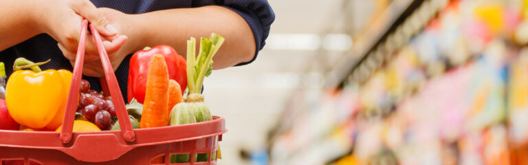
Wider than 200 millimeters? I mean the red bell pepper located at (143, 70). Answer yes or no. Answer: No
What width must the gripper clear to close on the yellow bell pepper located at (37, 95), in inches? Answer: Close to 3.9 inches.
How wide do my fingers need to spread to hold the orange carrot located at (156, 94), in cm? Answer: About 3.3 centimeters.
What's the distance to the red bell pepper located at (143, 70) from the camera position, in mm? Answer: It's 1248 millimeters away.
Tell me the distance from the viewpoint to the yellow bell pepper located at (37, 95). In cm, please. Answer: That's 111.0 centimeters.
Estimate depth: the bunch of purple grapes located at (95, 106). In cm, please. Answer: I'd say 113.6 centimeters.
